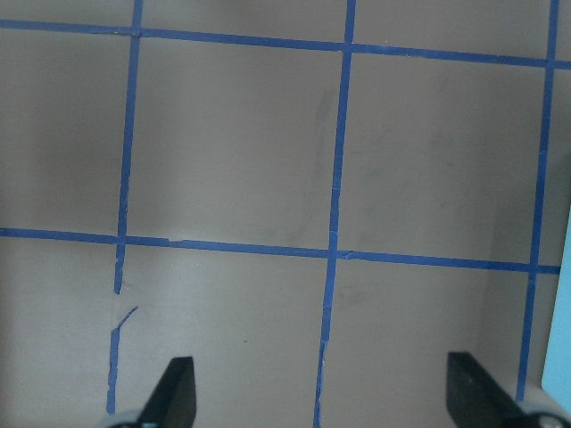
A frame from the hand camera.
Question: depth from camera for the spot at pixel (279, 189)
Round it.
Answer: 48 centimeters, roughly.

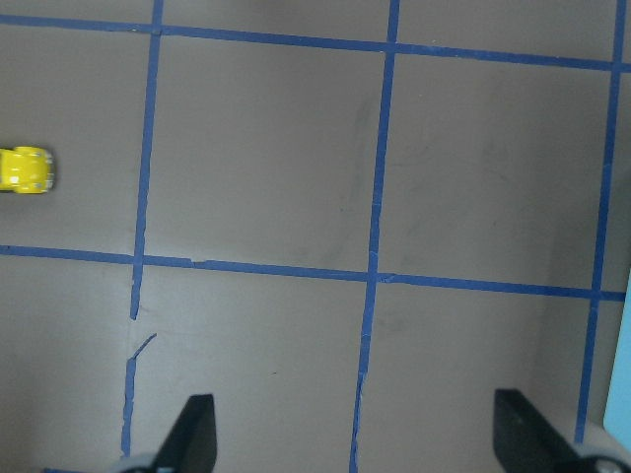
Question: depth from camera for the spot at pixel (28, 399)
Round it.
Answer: 48 centimeters, roughly.

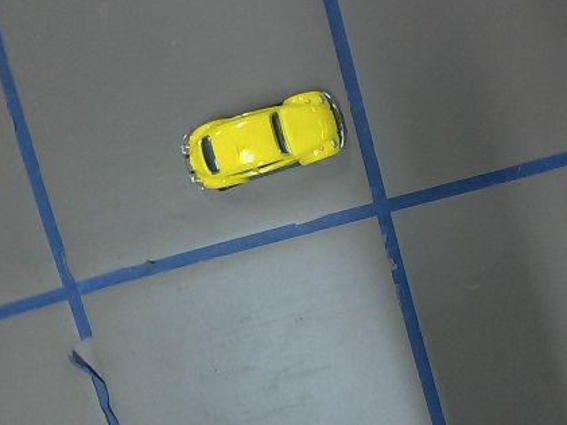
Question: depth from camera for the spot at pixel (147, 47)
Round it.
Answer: 44 centimeters, roughly.

